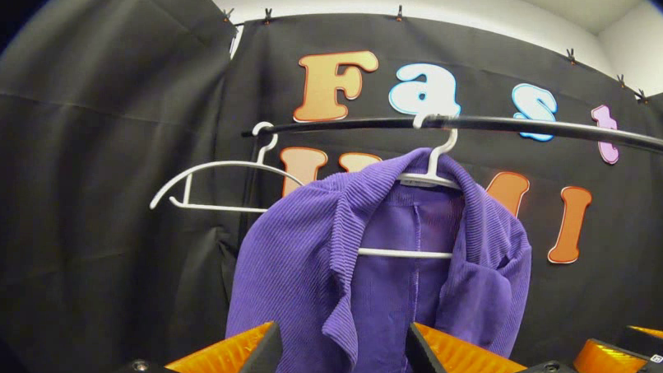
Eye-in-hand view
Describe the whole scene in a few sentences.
A purple ribbed garment hangs on a white hanger from a dark rail, with an empty white hanger beside it. Behind them is a black cloth backdrop decorated with orange, blue and pink cut-out letters. Orange and black gripper parts show along the bottom edge.
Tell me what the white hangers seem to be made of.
White plastic
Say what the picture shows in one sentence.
A purple garment and an empty white hanger hang from a dark rail in front of a black backdrop with colorful letters.
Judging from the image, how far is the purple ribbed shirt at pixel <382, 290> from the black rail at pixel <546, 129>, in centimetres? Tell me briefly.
About 28.0 cm apart.
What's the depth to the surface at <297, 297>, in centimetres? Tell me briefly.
Estimated at 23.9 cm.
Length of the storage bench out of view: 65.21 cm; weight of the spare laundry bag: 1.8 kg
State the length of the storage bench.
The storage bench is 65.21 cm long.
